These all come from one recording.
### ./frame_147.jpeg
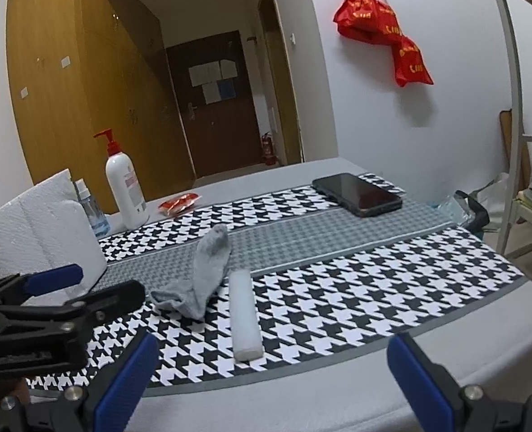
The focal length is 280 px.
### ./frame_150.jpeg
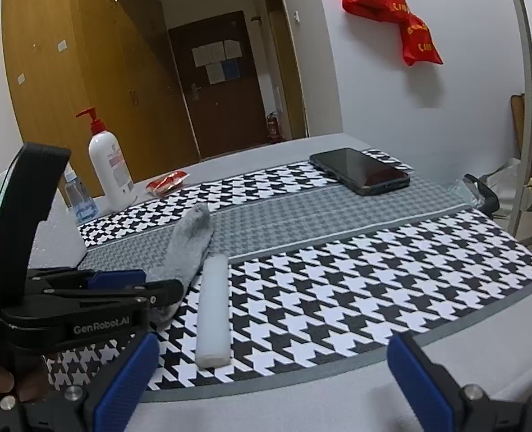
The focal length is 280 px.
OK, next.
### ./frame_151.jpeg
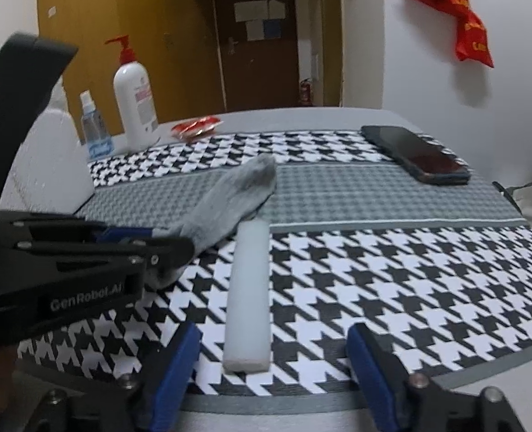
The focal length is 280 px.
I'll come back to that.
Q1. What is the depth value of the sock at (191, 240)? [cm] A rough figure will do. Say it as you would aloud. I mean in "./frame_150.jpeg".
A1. Twenty-six centimetres.

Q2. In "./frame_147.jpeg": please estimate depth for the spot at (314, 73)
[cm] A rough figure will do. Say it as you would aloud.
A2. One hundred forty-four centimetres.

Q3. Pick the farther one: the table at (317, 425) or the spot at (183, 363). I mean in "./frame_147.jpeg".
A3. The spot at (183, 363).

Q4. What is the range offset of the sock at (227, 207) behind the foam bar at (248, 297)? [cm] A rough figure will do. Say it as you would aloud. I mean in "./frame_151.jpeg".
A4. Seven centimetres.

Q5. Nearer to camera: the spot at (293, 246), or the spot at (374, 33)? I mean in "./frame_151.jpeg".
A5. The spot at (293, 246).

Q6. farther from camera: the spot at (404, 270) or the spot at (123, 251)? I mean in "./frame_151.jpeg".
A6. The spot at (404, 270).

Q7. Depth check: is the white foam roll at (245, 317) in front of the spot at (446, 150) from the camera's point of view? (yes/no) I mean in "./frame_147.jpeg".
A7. Yes.

